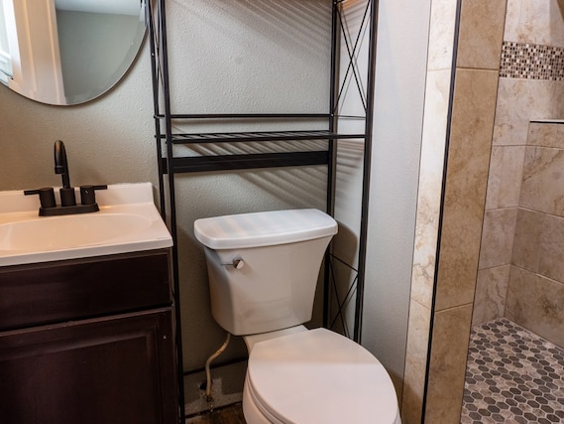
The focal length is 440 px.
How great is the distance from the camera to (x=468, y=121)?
1.12m

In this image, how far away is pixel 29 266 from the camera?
996 millimetres

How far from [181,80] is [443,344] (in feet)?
3.80

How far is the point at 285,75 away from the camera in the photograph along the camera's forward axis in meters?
1.59

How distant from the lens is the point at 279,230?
4.57 feet

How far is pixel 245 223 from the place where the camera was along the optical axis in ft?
4.77

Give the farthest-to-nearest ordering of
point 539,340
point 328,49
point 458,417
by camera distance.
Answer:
point 539,340, point 328,49, point 458,417

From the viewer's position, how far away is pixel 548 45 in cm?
204

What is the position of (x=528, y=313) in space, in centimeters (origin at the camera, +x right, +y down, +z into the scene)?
(129, 53, 224)

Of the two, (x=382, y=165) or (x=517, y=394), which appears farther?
(x=517, y=394)

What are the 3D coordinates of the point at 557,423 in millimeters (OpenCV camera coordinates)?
(1025, 786, 1596)

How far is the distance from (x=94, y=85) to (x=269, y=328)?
962mm

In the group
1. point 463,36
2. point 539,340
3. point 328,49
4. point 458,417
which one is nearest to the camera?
point 463,36

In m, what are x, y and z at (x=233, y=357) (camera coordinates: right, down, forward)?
(-0.19, 0.58, 1.74)

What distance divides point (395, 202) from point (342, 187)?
0.35m

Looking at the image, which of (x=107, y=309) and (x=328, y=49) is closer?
(x=107, y=309)

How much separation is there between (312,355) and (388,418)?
312 millimetres

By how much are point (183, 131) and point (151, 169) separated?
0.55ft

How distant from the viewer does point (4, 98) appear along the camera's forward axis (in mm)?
1299

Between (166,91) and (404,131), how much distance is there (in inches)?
27.9

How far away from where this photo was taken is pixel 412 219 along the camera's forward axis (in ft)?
4.20

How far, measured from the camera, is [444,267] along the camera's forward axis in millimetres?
1208
